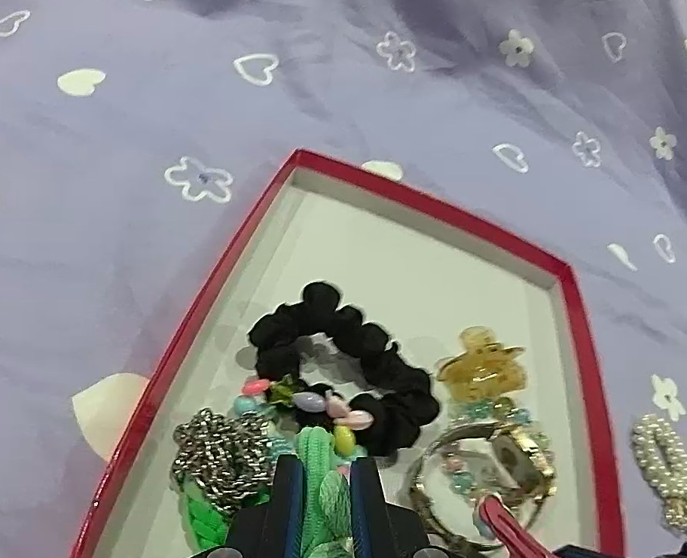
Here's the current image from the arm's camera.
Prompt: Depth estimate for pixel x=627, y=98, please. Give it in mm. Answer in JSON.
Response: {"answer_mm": 479}

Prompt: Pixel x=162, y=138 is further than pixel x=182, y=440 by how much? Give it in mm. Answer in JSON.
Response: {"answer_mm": 125}

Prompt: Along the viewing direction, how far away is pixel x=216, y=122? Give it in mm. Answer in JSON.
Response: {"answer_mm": 312}

